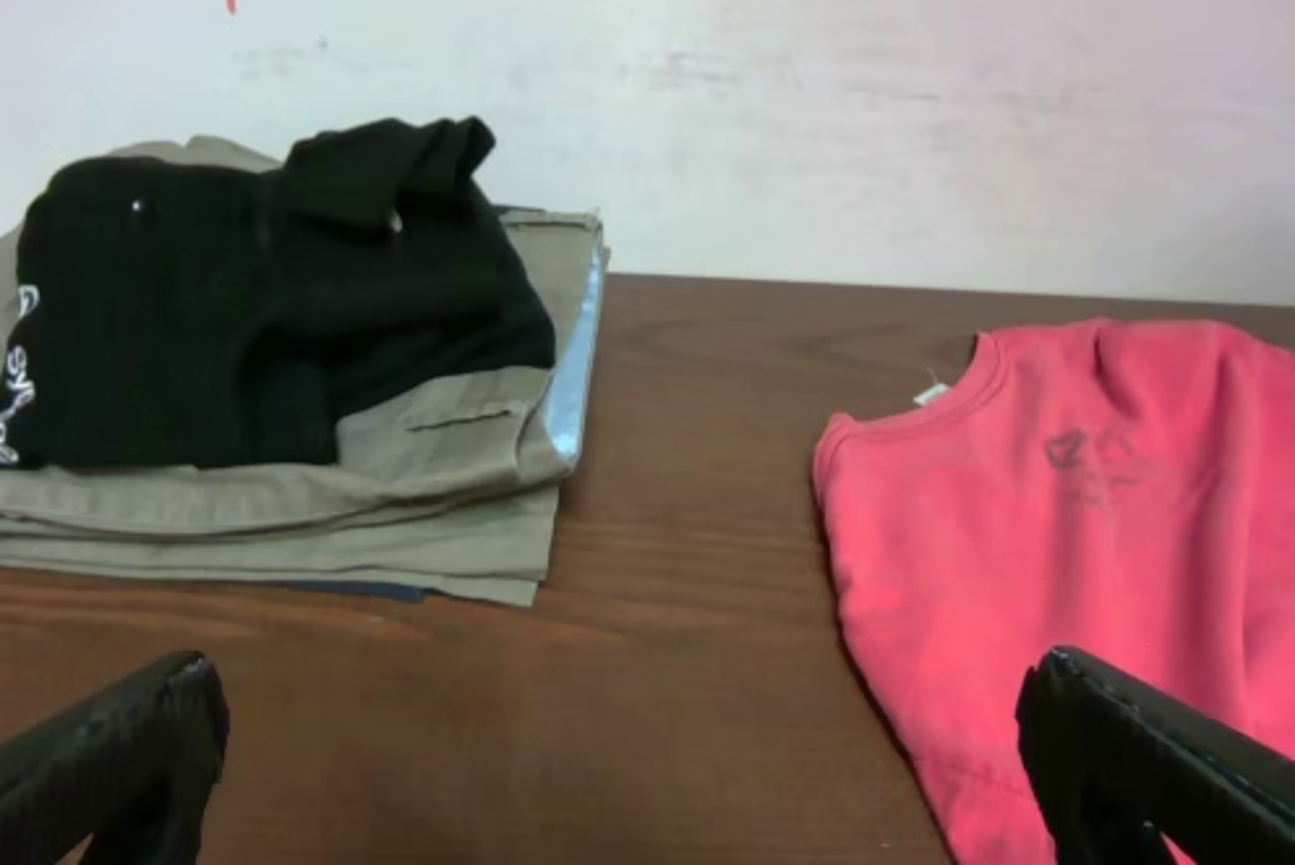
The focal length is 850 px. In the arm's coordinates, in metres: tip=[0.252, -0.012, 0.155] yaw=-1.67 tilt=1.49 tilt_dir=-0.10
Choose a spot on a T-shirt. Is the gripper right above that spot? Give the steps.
T-shirt: pixel (1152, 503)
Where the gripper would land: below the image
Gap right in the image ~ 0.271 m
Gap up in the image ~ 0.264 m
Image right, in the arm's axes = (cos(yaw), sin(yaw)) = (cos(-1.67), sin(-1.67)) = (-0.099, -0.995)
Image up, in the arm's axes = (-sin(yaw), cos(yaw)) = (0.995, -0.099)
Move = gap right * image right + gap up * image up = 0.271 * (-0.099, -0.995) + 0.264 * (0.995, -0.099) = (0.236, -0.296) m
New position = tip + move = (0.252, -0.012) + (0.236, -0.296) = (0.488, -0.308) m
Distance to move = sqrt(0.236**2 + (-0.296)**2) = 0.379 m
Lined up (within 0.02 m)? 0.379 >= 0.02, so no
